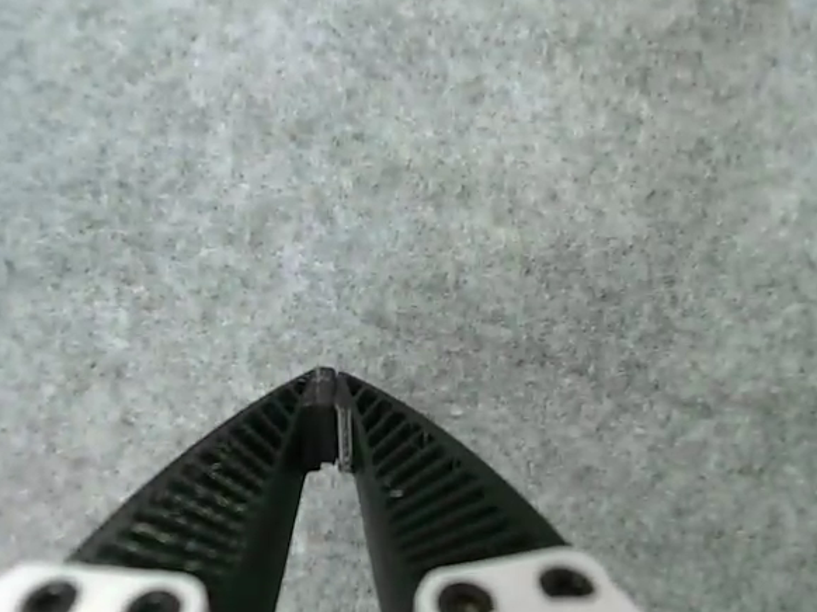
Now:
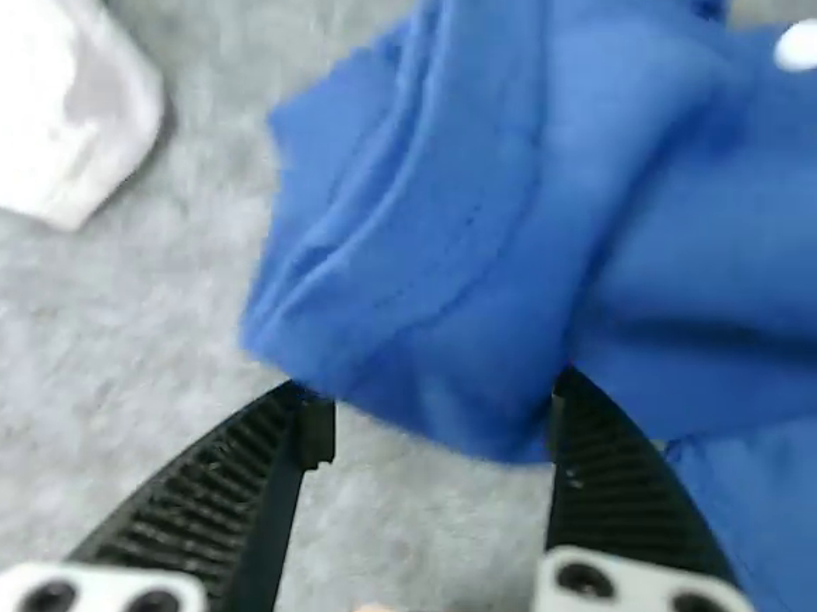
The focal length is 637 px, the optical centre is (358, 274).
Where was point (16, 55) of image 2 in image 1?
out of view
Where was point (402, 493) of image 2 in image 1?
out of view
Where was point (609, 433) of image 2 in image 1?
on the gripper
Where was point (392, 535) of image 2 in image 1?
out of view
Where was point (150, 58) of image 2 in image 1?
out of view
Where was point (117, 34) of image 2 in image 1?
out of view
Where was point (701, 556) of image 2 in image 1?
on the gripper
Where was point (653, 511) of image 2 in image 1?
on the gripper
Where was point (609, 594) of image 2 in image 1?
on the gripper
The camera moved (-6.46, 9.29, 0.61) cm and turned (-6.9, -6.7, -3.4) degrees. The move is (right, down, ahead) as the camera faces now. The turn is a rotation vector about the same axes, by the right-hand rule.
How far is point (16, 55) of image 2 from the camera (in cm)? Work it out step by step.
In image 1: out of view, so can't triangulate
Estimated depth ≈ 13.1 cm
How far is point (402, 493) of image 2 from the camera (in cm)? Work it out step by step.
In image 1: out of view, so can't triangulate
Estimated depth ≈ 16.9 cm
